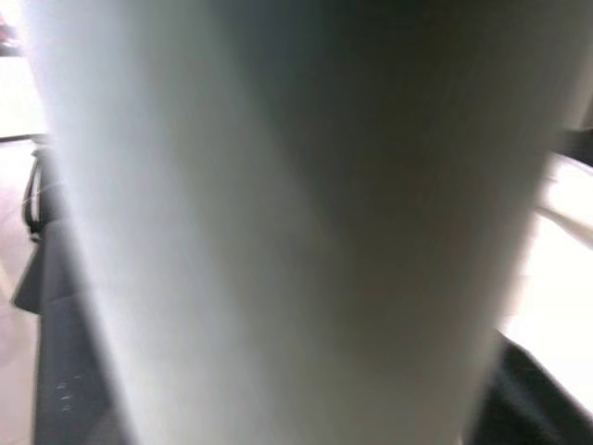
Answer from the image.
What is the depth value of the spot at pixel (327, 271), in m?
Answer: 0.055m
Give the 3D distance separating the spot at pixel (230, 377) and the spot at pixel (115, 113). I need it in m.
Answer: 0.059m
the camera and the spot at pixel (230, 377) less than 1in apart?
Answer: no
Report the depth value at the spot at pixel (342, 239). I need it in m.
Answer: 0.053m
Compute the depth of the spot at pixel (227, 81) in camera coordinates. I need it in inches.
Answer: 1.9in
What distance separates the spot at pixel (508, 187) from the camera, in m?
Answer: 0.063m
